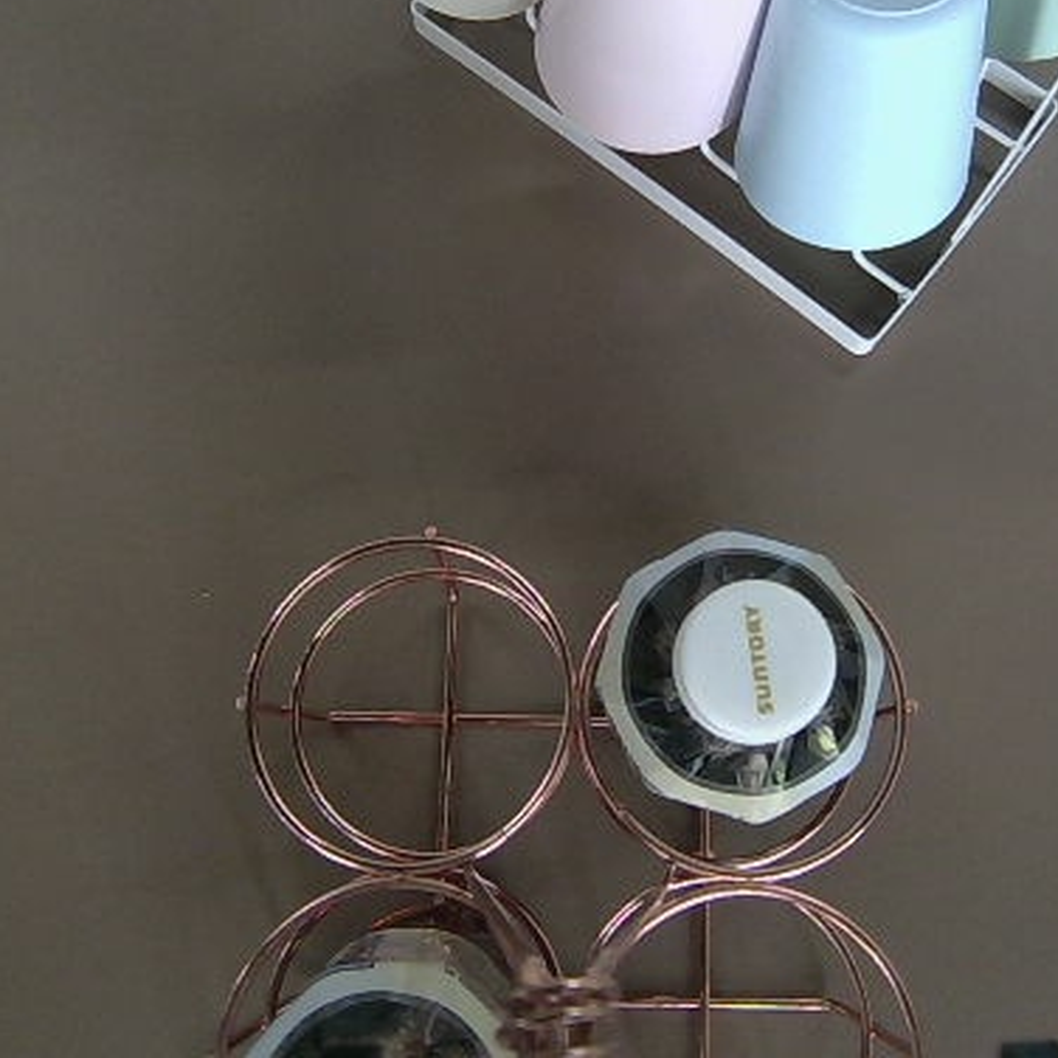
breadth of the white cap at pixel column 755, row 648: 1.7 inches.
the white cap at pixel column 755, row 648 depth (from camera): 13.6 inches.
